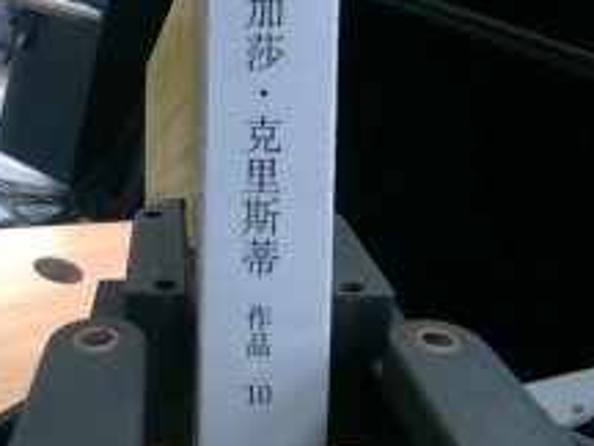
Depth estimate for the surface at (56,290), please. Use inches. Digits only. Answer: 20.2
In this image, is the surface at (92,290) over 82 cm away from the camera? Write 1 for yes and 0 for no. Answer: 0
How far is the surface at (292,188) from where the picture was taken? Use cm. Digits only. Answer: 7.4
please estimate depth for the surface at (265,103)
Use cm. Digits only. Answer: 7.3
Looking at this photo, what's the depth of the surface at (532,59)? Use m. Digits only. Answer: 1.224
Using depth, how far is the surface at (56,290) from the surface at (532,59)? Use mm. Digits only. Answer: 1031
